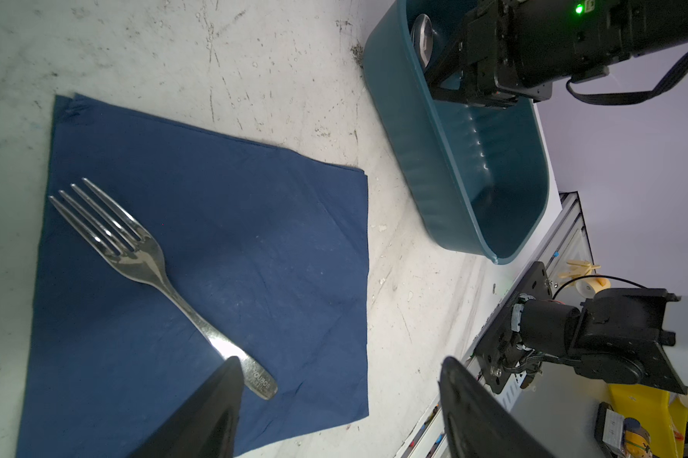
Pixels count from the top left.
With respect to the teal tray seen at <470, 153>, the fingertips show up on the left side of the frame.
To reach the dark navy paper napkin seen at <252, 214>, the fork seen at <129, 251> would have to move horizontally in the image, toward the right.
The fork seen at <129, 251> is the target; the vertical direction the teal tray seen at <470, 153> needs to travel in the image is down.
Pushing the fork seen at <129, 251> to the teal tray seen at <470, 153> moves it, in depth from the camera, farther
the depth move for the dark navy paper napkin seen at <252, 214> to reach the teal tray seen at <470, 153>, relative to the camera, is farther
